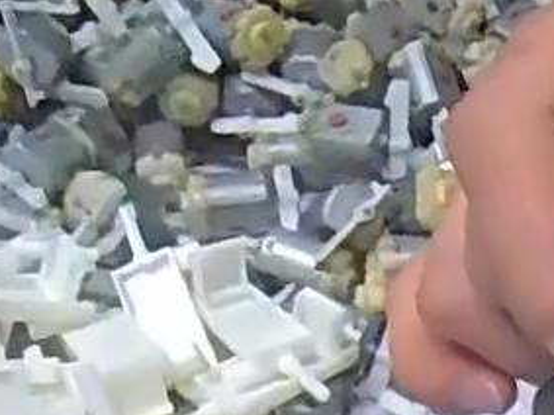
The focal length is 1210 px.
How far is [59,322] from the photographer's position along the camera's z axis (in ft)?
1.013

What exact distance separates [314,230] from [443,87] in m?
0.069

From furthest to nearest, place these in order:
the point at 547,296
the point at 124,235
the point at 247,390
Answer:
the point at 124,235
the point at 247,390
the point at 547,296

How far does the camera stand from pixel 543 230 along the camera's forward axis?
0.172m

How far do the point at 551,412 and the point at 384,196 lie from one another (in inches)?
6.85

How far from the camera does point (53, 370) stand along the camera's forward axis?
0.294 meters

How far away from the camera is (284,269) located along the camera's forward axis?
0.350m

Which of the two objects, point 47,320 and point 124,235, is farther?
point 124,235

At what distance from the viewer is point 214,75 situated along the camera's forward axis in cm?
37.8

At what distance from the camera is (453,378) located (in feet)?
0.731

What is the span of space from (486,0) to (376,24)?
0.050 m

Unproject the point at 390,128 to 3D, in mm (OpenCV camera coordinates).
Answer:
(34, -24, 365)

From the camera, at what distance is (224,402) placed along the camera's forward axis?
297 millimetres

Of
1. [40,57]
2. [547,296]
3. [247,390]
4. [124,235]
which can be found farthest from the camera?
[40,57]

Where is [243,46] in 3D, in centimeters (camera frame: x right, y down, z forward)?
(-1.0, -4.9, 37.3)

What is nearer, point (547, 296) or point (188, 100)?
point (547, 296)

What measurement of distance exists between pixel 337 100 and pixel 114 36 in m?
0.077

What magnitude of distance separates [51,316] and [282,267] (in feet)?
0.237

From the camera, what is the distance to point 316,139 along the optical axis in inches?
14.44

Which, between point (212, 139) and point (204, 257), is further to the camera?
point (212, 139)

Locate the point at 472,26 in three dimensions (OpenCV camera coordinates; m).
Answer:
(0.068, -0.063, 0.423)

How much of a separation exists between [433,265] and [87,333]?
122 mm

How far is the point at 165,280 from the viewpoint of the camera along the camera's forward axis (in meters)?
0.324
